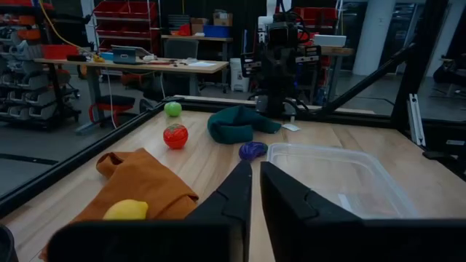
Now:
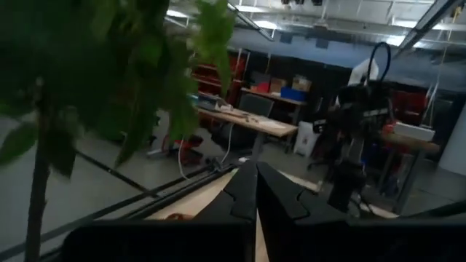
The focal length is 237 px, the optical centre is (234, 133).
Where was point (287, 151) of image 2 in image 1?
[225, 91]
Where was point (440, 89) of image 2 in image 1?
[345, 2]
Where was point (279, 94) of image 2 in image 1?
[202, 34]
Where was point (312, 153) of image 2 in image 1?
[249, 88]
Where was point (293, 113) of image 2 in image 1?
[222, 52]
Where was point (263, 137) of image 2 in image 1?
[197, 82]
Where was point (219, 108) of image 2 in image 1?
[141, 59]
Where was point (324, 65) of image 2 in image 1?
out of view
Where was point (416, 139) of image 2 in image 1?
[333, 47]
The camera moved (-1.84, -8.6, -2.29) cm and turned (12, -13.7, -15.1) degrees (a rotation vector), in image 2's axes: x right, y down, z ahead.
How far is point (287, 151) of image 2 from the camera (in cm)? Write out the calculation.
Same point in image 1: (225, 91)
Lens distortion: small
Corrected for the turn = (225, 91) rotated by (-12, 13.7, 15.1) degrees = (286, 147)
Parallax in y = 147 - 151 = -4 px, too small to triangulate
Depth by eye ~ 485.7 cm
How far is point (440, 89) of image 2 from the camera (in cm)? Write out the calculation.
Same point in image 1: (345, 2)
Lens distortion: small
Corrected for the turn = (345, 2) rotated by (-12, 13.7, 15.1) degrees = (439, 87)
Parallax in y = 87 - 89 = -2 px, too small to triangulate
Depth by eye ~ 423.5 cm
